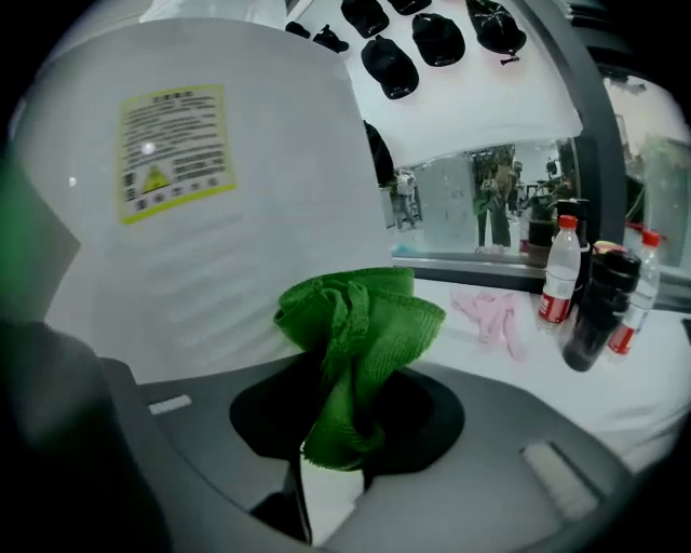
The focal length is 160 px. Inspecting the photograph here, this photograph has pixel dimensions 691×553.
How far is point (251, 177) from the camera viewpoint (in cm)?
7.2

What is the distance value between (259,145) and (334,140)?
0.194ft

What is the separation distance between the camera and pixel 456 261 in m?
0.49

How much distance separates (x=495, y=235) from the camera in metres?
0.42

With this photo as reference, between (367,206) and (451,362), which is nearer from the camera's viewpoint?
(367,206)

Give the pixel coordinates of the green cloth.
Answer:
(355,323)

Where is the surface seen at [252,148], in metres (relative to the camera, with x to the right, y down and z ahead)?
(-0.052, -0.067, 0.068)

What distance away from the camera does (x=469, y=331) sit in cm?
27.1

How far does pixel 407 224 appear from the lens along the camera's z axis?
0.61 metres

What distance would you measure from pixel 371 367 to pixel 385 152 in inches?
23.70

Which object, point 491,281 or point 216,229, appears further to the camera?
point 491,281

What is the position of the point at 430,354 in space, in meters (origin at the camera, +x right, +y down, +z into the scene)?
(0.155, 0.156, 0.271)

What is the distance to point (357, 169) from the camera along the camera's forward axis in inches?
4.89

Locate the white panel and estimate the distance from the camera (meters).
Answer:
[215,238], 0.065 meters

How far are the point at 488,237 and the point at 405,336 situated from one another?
22.94 inches

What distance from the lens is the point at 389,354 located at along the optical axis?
0.245 feet

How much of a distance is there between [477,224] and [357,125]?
52.5 cm

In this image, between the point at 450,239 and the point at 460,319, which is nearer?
the point at 460,319

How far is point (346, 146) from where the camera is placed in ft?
0.37
